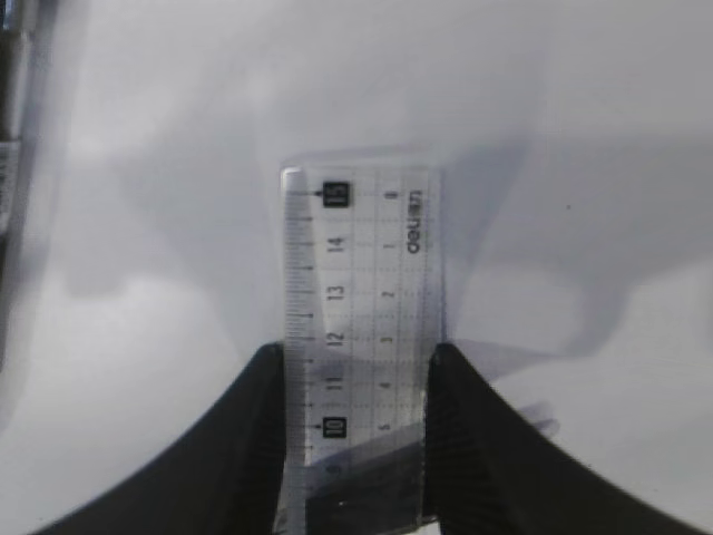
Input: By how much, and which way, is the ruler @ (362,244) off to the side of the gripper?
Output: Right 0.2 centimeters
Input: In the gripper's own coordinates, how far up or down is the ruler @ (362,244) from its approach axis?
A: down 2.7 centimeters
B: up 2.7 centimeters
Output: B
